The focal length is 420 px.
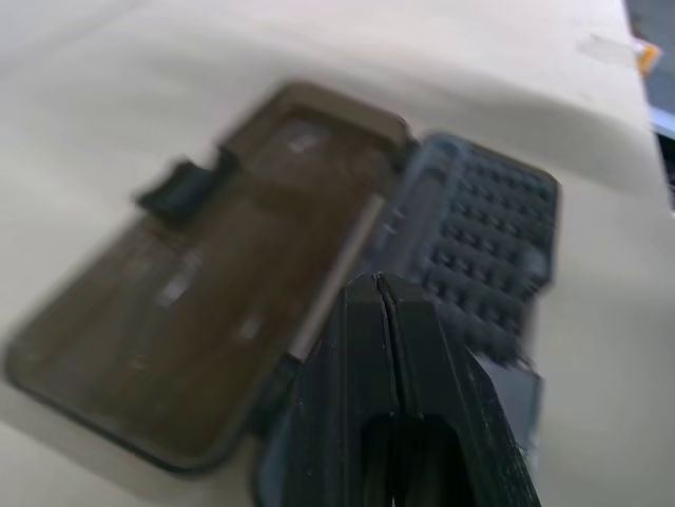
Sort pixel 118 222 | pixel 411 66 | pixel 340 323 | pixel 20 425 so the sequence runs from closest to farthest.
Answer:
pixel 340 323, pixel 20 425, pixel 118 222, pixel 411 66

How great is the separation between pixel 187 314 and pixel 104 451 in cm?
4.8

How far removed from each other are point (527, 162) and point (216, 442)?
0.228 metres

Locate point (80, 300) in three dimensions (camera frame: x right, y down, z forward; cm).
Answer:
(-9.1, 1.5, 14.7)

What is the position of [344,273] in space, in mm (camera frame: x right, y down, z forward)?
(3, 6, 176)

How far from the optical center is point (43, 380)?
0.126 meters

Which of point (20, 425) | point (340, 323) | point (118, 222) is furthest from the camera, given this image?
point (118, 222)

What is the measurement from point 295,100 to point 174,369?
0.165 meters

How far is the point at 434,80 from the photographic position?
29.2 centimetres

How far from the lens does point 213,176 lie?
0.192 metres

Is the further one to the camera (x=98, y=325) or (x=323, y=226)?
(x=323, y=226)

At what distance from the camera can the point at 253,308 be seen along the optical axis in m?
0.156

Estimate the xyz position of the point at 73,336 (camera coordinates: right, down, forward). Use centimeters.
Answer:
(-8.7, 2.6, 13.6)

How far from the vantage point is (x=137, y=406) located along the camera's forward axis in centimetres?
12.6

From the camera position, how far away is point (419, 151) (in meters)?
0.224

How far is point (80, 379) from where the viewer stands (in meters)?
0.128

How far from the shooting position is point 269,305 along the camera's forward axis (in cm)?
15.9

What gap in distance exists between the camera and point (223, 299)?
155 mm

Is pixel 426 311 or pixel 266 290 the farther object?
pixel 266 290

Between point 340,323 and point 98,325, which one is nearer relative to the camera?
point 340,323

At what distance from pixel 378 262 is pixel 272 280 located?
0.141 feet

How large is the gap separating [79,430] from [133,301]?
44 millimetres

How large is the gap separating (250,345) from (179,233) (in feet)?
0.188
